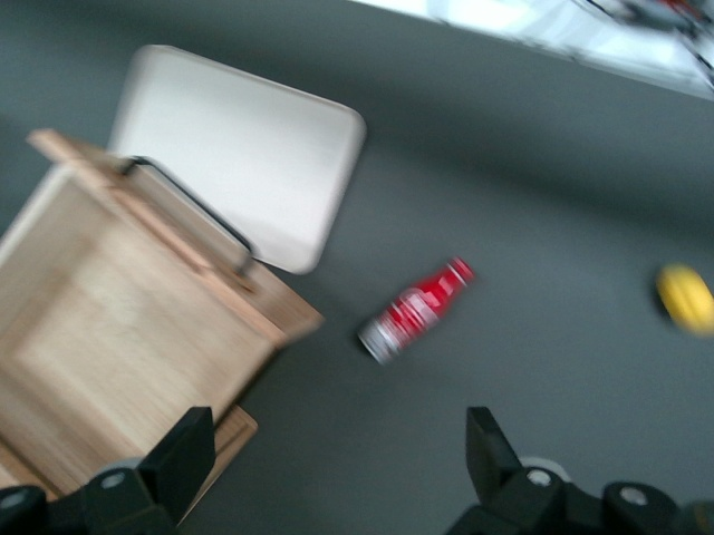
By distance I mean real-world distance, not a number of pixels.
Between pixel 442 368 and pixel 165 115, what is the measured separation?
0.601 m

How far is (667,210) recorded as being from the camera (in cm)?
61.6

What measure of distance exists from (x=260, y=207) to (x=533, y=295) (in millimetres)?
443

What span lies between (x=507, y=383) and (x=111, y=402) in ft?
1.735

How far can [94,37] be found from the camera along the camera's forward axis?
2.314ft

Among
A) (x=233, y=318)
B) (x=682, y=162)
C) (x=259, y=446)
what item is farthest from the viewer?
(x=259, y=446)

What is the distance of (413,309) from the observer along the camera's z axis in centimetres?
62.4

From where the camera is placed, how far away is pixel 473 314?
0.655 metres

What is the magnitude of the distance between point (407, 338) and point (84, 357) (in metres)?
0.404

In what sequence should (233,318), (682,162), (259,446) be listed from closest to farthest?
(233,318) → (682,162) → (259,446)

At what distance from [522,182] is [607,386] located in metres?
0.331

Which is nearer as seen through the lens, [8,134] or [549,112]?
[549,112]

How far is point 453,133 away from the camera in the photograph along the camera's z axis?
2.119 feet

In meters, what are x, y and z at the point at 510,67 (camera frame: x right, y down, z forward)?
(0.219, -0.298, 0.632)

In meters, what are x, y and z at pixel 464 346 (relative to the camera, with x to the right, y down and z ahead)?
(0.157, 0.120, 0.659)

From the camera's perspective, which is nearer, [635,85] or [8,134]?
[635,85]

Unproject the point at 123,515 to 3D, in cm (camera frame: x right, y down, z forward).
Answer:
(-4.8, 4.9, 8.5)

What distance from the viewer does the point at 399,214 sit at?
0.661m

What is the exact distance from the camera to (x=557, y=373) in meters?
0.645

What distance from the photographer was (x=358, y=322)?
0.677 meters

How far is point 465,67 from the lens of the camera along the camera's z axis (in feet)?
2.098

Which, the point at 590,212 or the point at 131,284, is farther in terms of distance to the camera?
the point at 590,212

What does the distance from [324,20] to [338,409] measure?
2.005 feet
